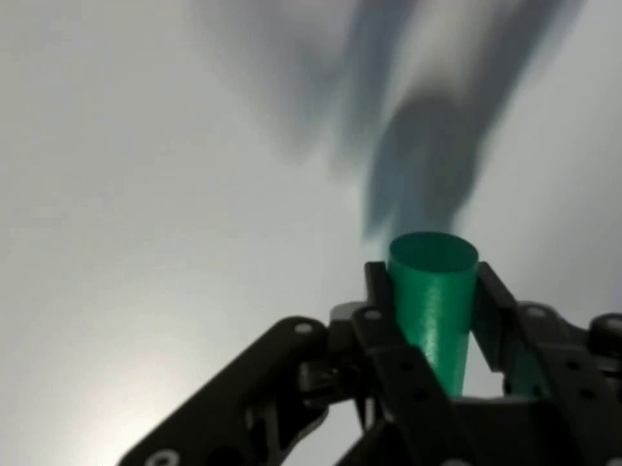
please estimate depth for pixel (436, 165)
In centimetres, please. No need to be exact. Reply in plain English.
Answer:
In camera coordinates, pixel (436, 165) has a depth of 17 centimetres.
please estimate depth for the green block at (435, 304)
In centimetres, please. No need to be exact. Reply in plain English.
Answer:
In camera coordinates, the green block at (435, 304) has a depth of 14 centimetres.
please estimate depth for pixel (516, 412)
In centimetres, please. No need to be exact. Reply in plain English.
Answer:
In camera coordinates, pixel (516, 412) has a depth of 9 centimetres.
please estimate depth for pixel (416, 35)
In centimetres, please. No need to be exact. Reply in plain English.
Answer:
In camera coordinates, pixel (416, 35) has a depth of 15 centimetres.
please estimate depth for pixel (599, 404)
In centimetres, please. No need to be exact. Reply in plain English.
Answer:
In camera coordinates, pixel (599, 404) has a depth of 8 centimetres.
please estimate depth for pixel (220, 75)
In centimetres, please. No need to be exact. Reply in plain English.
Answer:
In camera coordinates, pixel (220, 75) has a depth of 14 centimetres.
